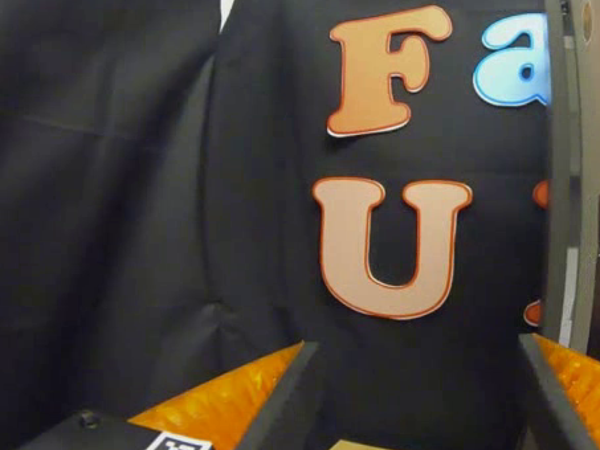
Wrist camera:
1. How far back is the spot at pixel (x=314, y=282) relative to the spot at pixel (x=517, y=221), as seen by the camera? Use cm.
24.5cm
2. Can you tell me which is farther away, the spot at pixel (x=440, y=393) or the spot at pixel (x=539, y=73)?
the spot at pixel (x=440, y=393)
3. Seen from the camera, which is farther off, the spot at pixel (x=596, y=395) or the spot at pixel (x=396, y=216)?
the spot at pixel (x=396, y=216)
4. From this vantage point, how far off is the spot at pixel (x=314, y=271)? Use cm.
101.4cm
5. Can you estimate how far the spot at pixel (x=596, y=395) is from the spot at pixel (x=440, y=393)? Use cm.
92.2cm
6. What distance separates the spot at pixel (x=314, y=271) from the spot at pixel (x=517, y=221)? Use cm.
48.4cm
